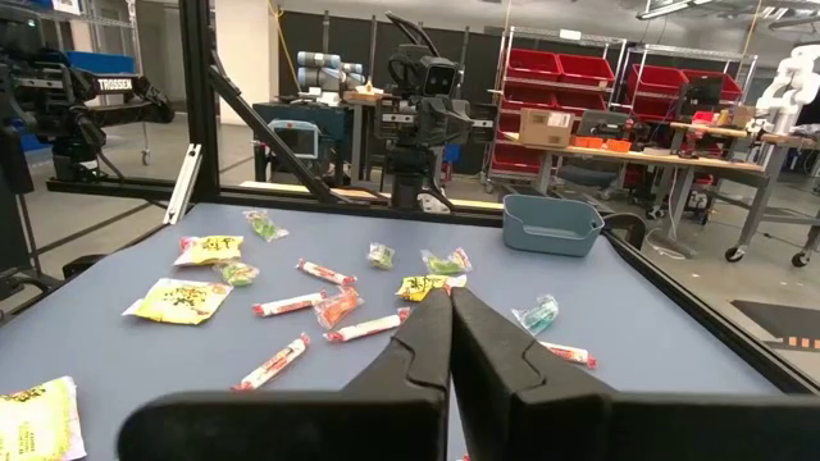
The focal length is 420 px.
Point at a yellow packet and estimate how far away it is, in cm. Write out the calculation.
Location: (206, 250)
Edges: (181, 250), (238, 250)
Size in the image = 238 - 181 = 57 px
Real size ≈ 7.1 cm
Distance from the camera = focal length · real size / size in the image = 420 · 7.1 / 57 = 52.3 cm
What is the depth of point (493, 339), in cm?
7.6
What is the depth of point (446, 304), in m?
0.094
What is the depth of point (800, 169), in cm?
391.6
